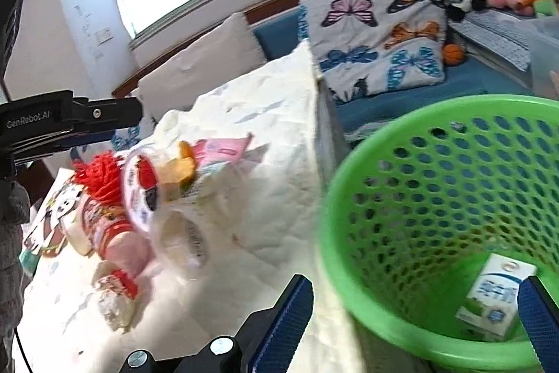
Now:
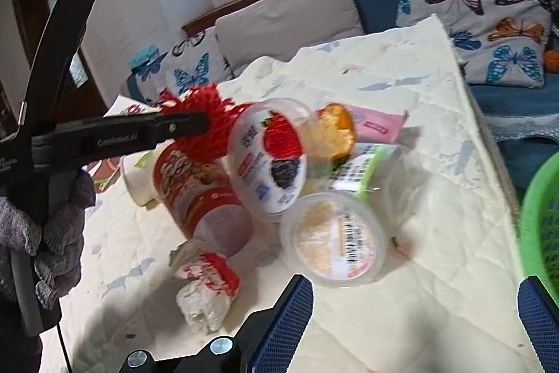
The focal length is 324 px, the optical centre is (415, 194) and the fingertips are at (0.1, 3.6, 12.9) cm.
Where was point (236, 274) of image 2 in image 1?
[135, 283]
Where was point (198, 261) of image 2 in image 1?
[106, 275]
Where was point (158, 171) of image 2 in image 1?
[83, 219]
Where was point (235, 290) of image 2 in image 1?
[135, 294]
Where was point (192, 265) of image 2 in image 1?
[102, 278]
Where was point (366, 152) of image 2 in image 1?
[206, 172]
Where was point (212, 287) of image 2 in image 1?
[114, 290]
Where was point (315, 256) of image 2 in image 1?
[177, 257]
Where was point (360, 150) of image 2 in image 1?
[203, 171]
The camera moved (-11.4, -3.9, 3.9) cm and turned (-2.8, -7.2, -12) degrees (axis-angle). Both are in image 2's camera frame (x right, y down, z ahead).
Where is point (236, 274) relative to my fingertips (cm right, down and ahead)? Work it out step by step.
Match in image 1: (135, 283)
Lens distortion: large, but it mostly cancels out here
Corrected for the turn = (135, 283) rotated by (2.8, 7.2, 12) degrees = (192, 209)
Disparity in y = 209 - 274 = -65 px
Pixels from centre = 209 - 194 = 15 px
Depth = (focal length * move down - pixels from centre * move ahead) / disparity = (324 * (-3.9) - 15 * 3.9) / (-65) = (-1263.6 - 58.5) / (-65) = -1322.1 / (-65) = 20.3 cm
Right of the camera: about -12.9 cm
Down from the camera: about 5.8 cm
Offset = (right, down, depth) - fingertips = (-12.9, 5.8, 20.3) - (0.1, 3.6, 12.9) = (-13.0, 2.2, 7.4) cm
Between the fingers? no
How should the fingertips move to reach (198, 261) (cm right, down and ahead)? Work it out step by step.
Match in image 1: (106, 275)
Lens distortion: too large to triangulate
Depth by eye: about 18.1 cm
Right of the camera: about -14.8 cm
Down from the camera: about 4.5 cm
Offset = (right, down, depth) - fingertips = (-14.8, 4.5, 18.1) - (0.1, 3.6, 12.9) = (-14.9, 0.9, 5.2) cm
Between the fingers? no
